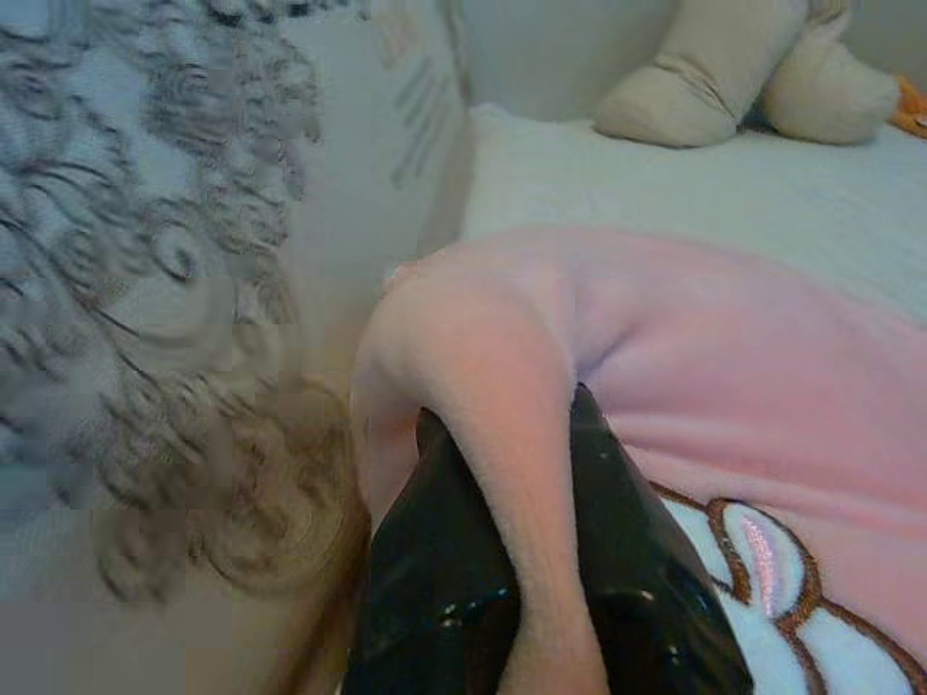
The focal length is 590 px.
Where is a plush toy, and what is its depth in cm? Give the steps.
Position in the image: (732, 54)
Opposite edges: (633, 73), (881, 73)
Size in pixels = 881 − 633 = 248 px
Actual size ≈ 37.7 cm
Depth = focal length × actual size / size in pixels = 590 × 37.7 / 248 = 89.7 cm
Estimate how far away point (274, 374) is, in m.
0.267
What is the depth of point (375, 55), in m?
0.498
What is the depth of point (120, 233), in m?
0.196
